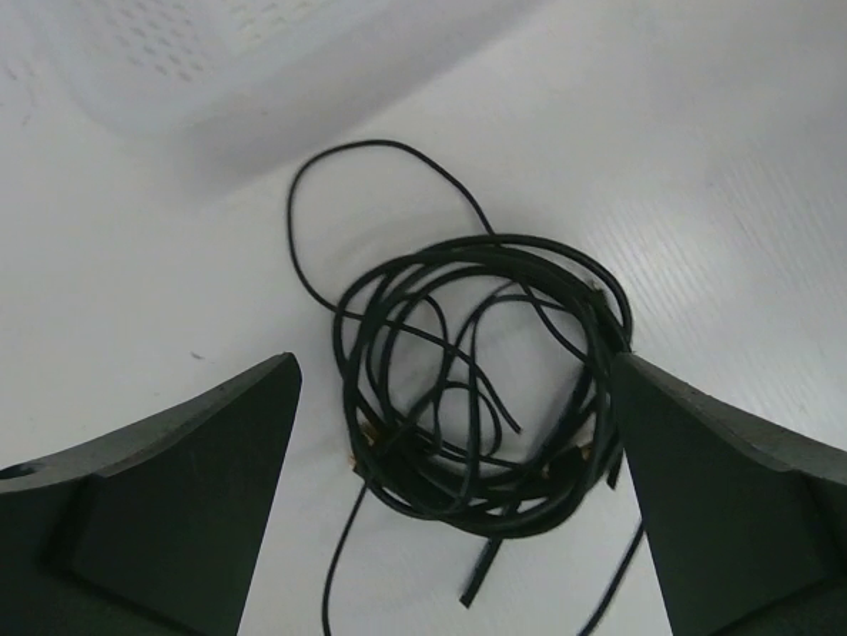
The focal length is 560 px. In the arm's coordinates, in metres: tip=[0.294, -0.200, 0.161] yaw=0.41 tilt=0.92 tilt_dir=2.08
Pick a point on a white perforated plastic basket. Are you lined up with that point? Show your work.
White perforated plastic basket: pixel (157, 36)
Spot straight below the gripper: (496, 342)
Offset right in the image ≈ -0.154 m
Offset up in the image ≈ 0.147 m
Image right, in the arm's axes = (cos(yaw), sin(yaw)) = (cos(0.41), sin(0.41)) = (0.917, 0.399)
Image up, in the arm's axes = (-sin(yaw), cos(yaw)) = (-0.399, 0.917)
Move = offset right * image right + offset up * image up = -0.154 * (0.917, 0.399) + 0.147 * (-0.399, 0.917) = (-0.200, 0.073) m
Goal = tip + move = (0.294, -0.200) + (-0.200, 0.073) = (0.094, -0.127) m
Length of the move = sqrt((-0.200)^2 + 0.073^2) = 0.213 m
Lined up (within 0.02 m)? 0.213 >= 0.02, so no
